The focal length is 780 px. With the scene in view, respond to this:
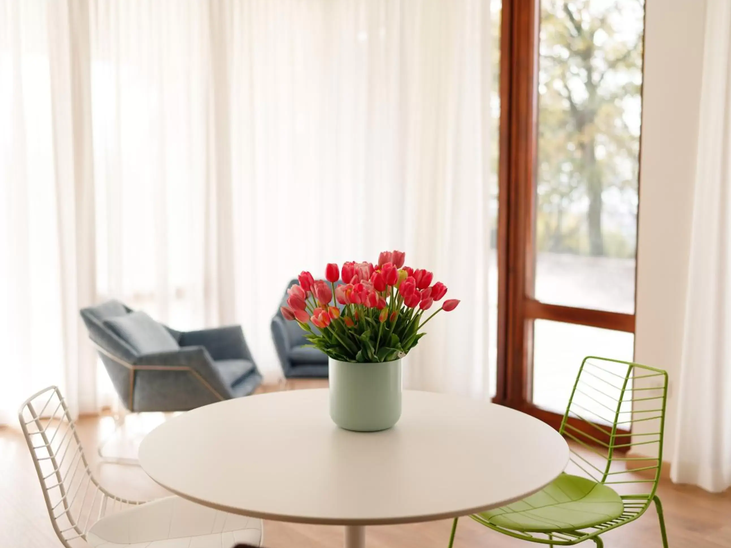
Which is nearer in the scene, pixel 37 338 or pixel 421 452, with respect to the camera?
pixel 421 452

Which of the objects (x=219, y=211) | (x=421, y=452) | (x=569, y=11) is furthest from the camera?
(x=219, y=211)

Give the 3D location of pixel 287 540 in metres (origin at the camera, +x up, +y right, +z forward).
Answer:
(-1.11, -0.33, 3.25)

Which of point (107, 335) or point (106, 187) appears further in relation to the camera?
point (106, 187)

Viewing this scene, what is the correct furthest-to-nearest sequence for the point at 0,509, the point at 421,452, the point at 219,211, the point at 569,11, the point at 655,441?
the point at 219,211
the point at 569,11
the point at 0,509
the point at 655,441
the point at 421,452

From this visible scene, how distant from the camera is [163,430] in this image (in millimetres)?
2212

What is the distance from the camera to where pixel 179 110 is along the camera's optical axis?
17.3 feet

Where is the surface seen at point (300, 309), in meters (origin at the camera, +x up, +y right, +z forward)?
(-0.10, -0.17, 2.08)

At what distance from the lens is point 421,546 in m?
3.19

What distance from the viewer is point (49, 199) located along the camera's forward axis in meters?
4.82

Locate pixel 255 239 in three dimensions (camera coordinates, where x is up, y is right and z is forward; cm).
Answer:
(26, -81, 575)

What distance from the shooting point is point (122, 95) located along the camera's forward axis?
503 centimetres

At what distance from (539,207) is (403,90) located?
4.32ft

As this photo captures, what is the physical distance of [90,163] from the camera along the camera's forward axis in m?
4.92

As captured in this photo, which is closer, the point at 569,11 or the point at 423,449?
the point at 423,449

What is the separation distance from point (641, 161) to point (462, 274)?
1455mm

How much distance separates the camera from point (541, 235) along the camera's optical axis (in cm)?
489

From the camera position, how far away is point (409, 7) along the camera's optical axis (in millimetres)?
5305

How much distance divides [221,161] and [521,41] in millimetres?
2208

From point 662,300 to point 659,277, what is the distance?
0.12 meters

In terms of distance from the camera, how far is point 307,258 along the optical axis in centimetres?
600

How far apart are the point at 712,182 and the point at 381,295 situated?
236 centimetres

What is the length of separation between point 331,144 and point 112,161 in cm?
166
